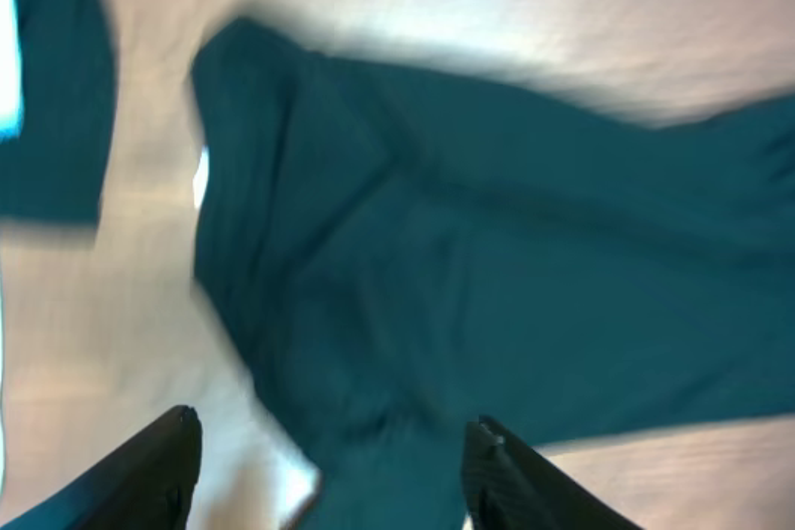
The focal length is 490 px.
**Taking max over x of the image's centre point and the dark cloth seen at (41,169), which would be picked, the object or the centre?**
the centre

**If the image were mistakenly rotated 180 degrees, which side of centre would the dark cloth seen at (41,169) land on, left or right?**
right

